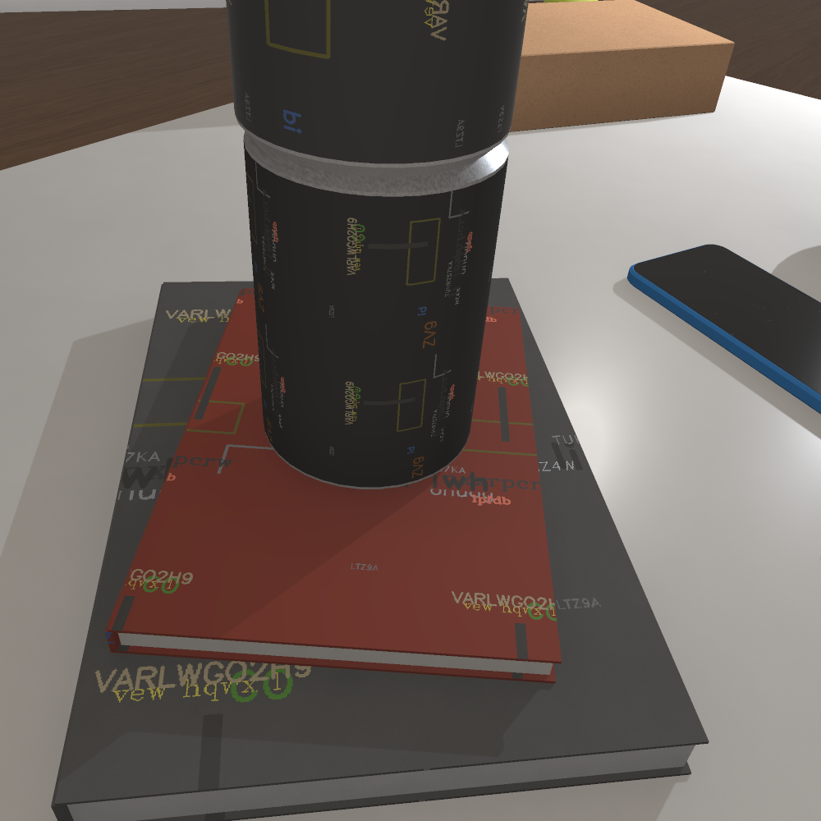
Is the spot at x=68, y=662 set back farther from the camera than the box at x=614, y=65?
(A) Yes (B) No
(B)
Which has more distance from the camera: the spot at x=654, y=668 or the spot at x=530, y=29?
(A) the spot at x=530, y=29 (B) the spot at x=654, y=668
(A)
Depth reading at the book at x=344, y=551?
(A) 49.6cm (B) 24.8cm
(B)
Which one is more in the foreground, the can at x=370, y=313 or the spot at x=549, y=30?
(A) the can at x=370, y=313 (B) the spot at x=549, y=30
(A)
Distance from camera to the spot at x=565, y=86 minus distance to the spot at x=190, y=425: what is it?
(A) 32.1cm (B) 10.2cm (C) 18.1cm
(A)
